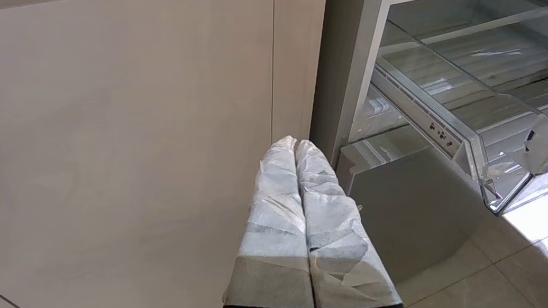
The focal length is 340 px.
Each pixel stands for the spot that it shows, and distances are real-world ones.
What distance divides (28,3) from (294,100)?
0.31 m

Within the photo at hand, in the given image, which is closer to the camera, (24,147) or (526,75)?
(24,147)

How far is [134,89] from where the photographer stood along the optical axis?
1.218ft

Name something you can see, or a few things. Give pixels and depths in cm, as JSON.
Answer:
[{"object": "fridge drawer", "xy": [475, 139], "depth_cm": 42.7}]

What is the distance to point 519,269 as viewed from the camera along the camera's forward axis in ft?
4.13

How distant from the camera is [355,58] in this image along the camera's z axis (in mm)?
465

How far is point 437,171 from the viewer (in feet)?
2.14

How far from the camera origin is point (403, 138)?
587 mm

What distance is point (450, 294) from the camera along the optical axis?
3.884ft

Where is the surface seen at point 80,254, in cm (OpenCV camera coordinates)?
(-29.0, 15.1, 50.8)

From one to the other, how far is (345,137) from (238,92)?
21.1 centimetres

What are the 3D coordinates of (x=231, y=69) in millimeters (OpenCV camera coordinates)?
(-51, -98, 410)

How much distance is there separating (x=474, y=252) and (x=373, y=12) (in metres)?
1.19

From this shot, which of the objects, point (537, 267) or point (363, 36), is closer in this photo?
point (363, 36)

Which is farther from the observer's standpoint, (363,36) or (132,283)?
(132,283)

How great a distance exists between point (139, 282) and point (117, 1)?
50.3 cm

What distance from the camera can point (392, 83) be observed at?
532 millimetres

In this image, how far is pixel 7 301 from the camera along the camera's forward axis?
509 millimetres
